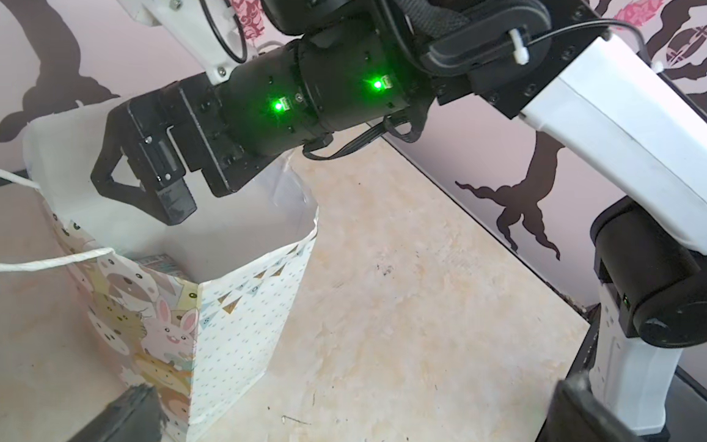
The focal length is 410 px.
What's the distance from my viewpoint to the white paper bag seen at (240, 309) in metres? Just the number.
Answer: 0.335
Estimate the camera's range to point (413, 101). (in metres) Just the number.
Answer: 0.213
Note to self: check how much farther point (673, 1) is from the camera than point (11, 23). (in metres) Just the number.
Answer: 0.078
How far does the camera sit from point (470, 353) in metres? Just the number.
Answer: 0.643
